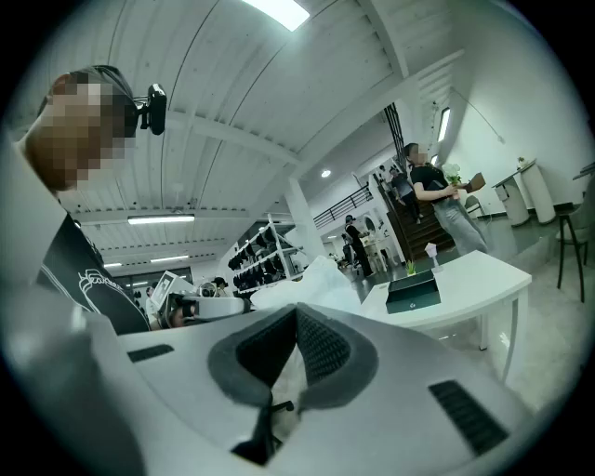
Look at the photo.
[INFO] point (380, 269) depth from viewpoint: 3.28 m.
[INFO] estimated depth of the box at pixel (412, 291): 0.53 m.
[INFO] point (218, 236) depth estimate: 4.19 m.
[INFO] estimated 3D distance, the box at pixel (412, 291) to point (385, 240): 3.17 m.
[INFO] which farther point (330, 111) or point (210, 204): Point (210, 204).
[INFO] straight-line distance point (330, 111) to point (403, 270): 3.16 m.
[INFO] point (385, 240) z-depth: 3.21 m.
